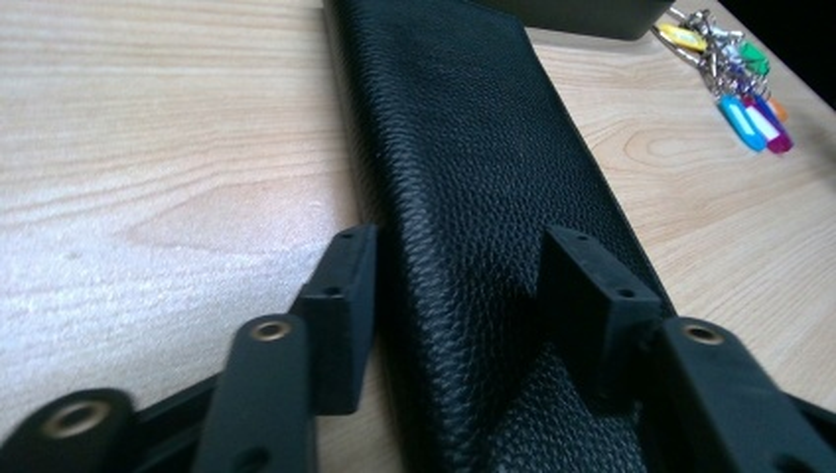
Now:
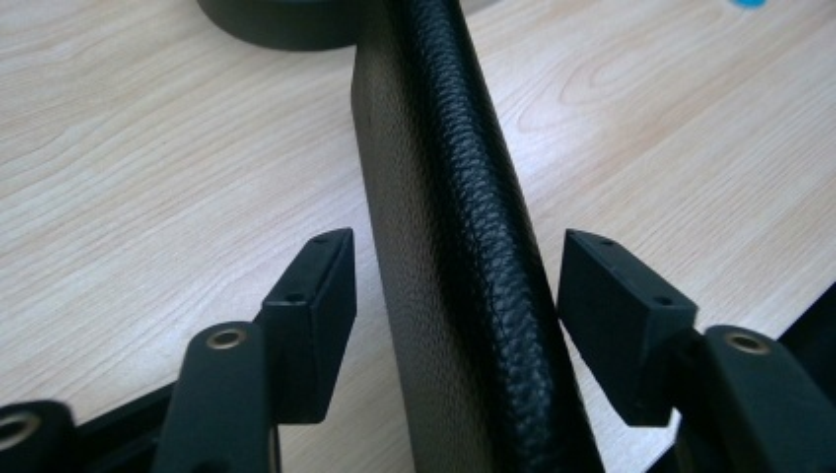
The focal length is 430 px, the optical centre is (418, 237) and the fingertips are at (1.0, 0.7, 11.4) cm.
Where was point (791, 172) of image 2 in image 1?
[807, 293]
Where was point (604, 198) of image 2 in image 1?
[671, 256]
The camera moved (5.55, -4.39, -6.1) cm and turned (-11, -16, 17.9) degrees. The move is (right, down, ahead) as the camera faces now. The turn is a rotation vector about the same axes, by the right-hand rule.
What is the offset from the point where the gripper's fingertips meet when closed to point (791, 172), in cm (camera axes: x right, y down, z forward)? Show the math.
Same point in image 1: (807, 293)
Lens distortion: small
With the camera's turn undone = (807, 293) rotated by (11, 16, -17.9) degrees = (1108, 16)
Shift in x = 1108 - 791 = 317 px
Pixels from centre = 1108 - 418 = 690 px
Depth = (focal length * move right - pixels from centre * move ahead) / shift = (430 * 5.55 - 690 * (-6.1)) / 317 = (2386.5 - (-4209)) / 317 = 6595.5 / 317 = 20.8 cm
Right of the camera: about 18.3 cm
Down from the camera: about -3.2 cm
Offset = (right, down, depth) - fingertips = (18.3, -3.2, 20.8) - (1.0, 0.7, 11.4) = (17.3, -3.9, 9.4) cm
Between the fingers? no
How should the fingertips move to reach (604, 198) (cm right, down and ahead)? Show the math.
Same point in image 1: (671, 256)
Lens distortion: small
With the camera's turn undone = (671, 256) rotated by (11, 16, -17.9) degrees = (858, 43)
Shift in x = 858 - 604 = 254 px
Pixels from centre = 858 - 418 = 440 px
Depth = (focal length * move right - pixels from centre * move ahead) / shift = (430 * 5.55 - 440 * (-6.1)) / 254 = (2386.5 - (-2684)) / 254 = 5070.5 / 254 = 20.0 cm
Right of the camera = (x - centre x) * depth / focal length = (604 - 418) * 20.0 / 430 = 8.7 cm
Down from the camera = (y - centre y) * depth / focal length = (198 - 237) * 20.0 / 430 = -1.8 cm
Offset = (right, down, depth) - fingertips = (8.7, -1.8, 20.0) - (1.0, 0.7, 11.4) = (7.7, -2.5, 8.6) cm
Between the fingers? no
